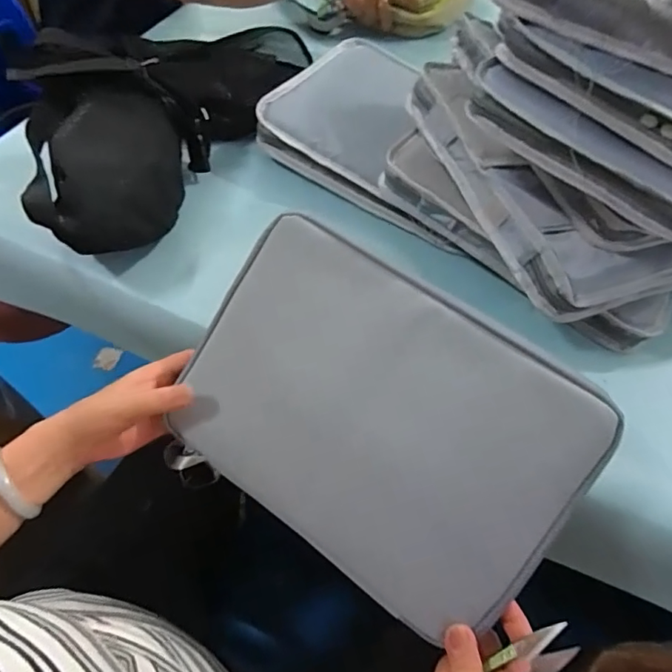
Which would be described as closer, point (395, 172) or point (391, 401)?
point (391, 401)

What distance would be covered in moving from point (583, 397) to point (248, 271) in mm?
273

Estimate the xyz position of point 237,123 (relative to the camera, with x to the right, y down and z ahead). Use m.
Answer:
(-0.127, -0.272, 0.625)

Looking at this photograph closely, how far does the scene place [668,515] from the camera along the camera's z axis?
0.386 m

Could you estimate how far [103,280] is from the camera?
50.0 cm

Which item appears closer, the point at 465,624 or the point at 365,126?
the point at 465,624

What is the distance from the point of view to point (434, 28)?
754 millimetres

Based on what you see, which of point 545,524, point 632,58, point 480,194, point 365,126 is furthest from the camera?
point 365,126

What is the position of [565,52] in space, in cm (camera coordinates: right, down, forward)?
(18.1, -22.4, 38.4)

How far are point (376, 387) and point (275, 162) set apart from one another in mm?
339

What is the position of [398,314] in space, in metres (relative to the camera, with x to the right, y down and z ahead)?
(0.049, -0.016, 0.379)

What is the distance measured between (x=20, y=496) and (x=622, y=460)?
1.625 ft

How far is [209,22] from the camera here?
756 mm

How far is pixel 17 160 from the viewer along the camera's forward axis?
1.925ft

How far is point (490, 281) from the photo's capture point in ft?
1.682

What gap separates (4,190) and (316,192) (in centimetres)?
36.5

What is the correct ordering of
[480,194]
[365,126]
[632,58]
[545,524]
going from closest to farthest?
[545,524] → [632,58] → [480,194] → [365,126]

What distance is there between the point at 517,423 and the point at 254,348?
8.54 inches

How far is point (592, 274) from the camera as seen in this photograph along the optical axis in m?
0.429

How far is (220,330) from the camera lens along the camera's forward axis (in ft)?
1.376

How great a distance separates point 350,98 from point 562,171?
310mm

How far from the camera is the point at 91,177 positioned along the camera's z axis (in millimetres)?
448
